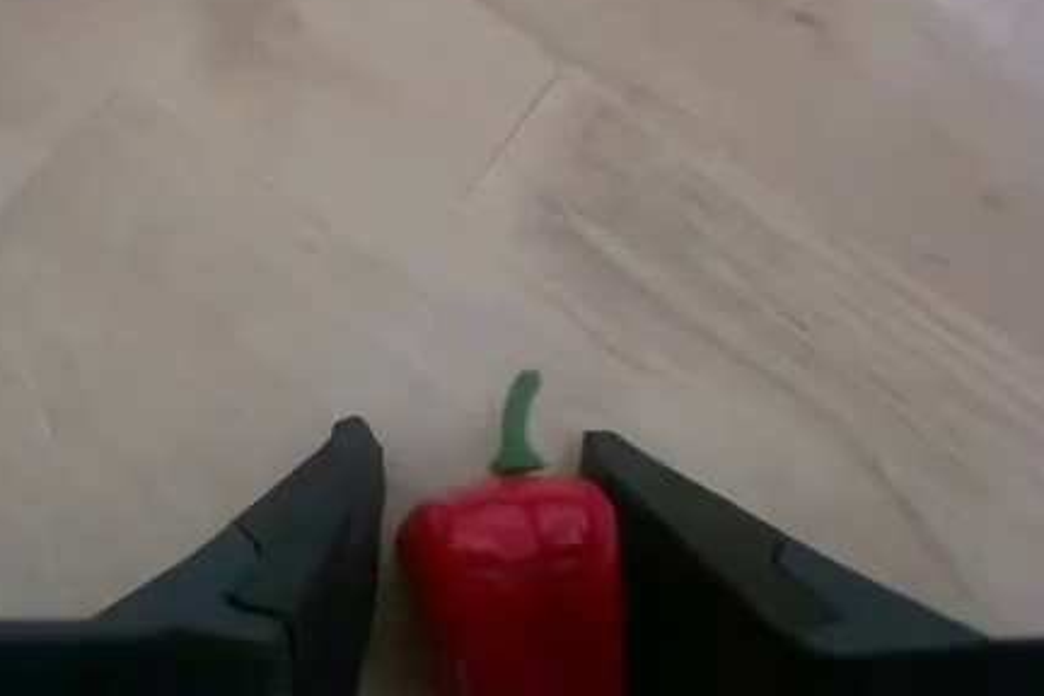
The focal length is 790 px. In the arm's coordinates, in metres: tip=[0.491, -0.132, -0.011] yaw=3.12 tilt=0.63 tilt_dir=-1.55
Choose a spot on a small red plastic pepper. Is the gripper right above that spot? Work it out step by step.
Small red plastic pepper: pixel (511, 602)
Where the gripper would land: (486, 460)
Offset right in the image ≈ 0.001 m
Offset up in the image ≈ -0.017 m
Image right, in the arm's axes = (cos(yaw), sin(yaw)) = (cos(3.12), sin(3.12)) = (-1.000, 0.022)
Image up, in the arm's axes = (-sin(yaw), cos(yaw)) = (-0.022, -1.000)
Move = offset right × image right + offset up × image up = 0.001 × (-1.000, 0.022) + (-0.017) × (-0.022, -1.000) = (-0.001, 0.017) m
Target = tip + move = (0.491, -0.132) + (-0.001, 0.017) = (0.490, -0.115) m
Distance to move = √((-0.001)² + 0.017²) = 0.017 m
Lined up (within 0.02 m)? 0.017 < 0.02, so yes
